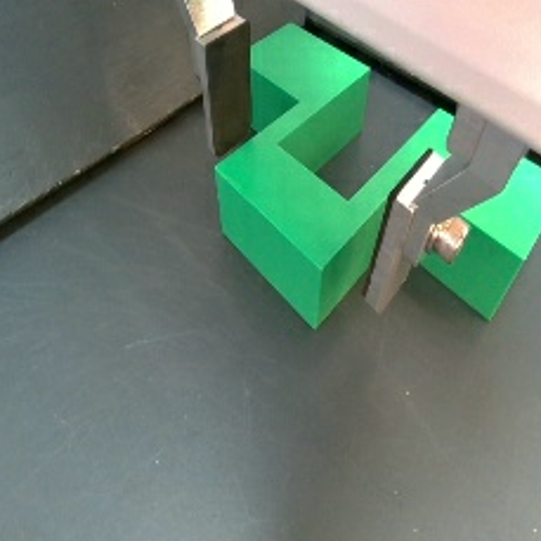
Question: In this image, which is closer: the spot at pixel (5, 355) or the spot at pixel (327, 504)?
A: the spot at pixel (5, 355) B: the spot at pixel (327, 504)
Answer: B

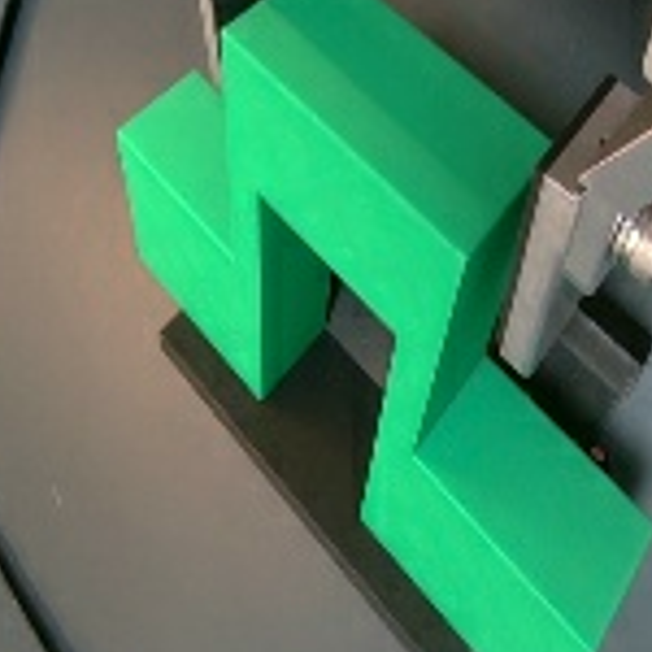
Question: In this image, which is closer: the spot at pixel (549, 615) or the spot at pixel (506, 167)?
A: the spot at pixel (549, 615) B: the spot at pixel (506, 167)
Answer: B

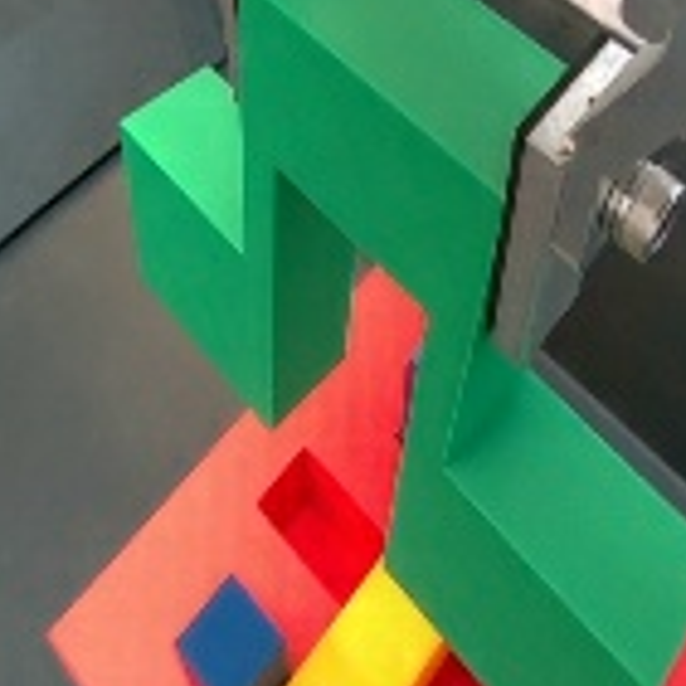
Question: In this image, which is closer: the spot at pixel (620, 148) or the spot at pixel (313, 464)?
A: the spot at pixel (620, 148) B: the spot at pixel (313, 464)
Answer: A

